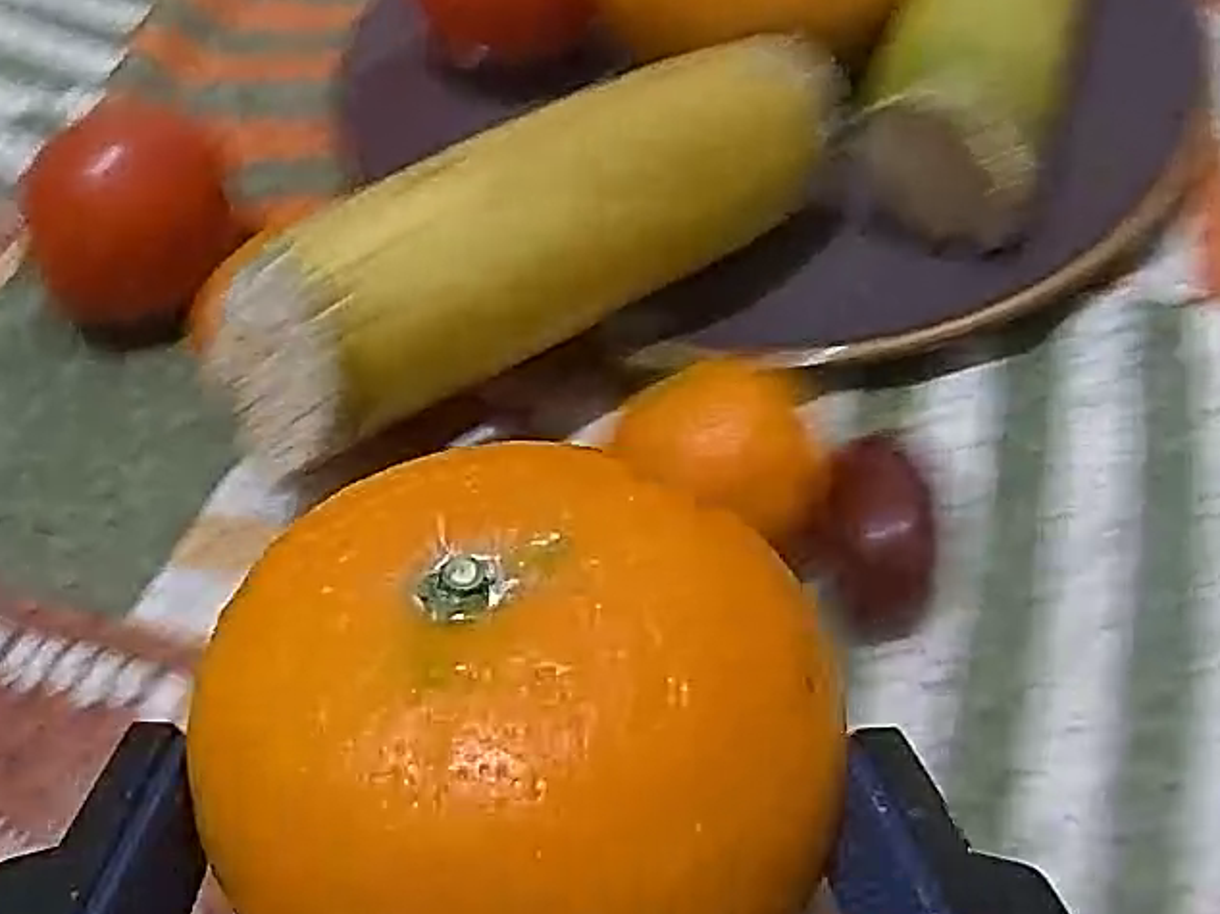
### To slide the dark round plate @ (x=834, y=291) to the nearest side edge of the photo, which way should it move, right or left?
right

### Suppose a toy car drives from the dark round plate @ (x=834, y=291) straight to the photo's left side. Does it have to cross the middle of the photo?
yes

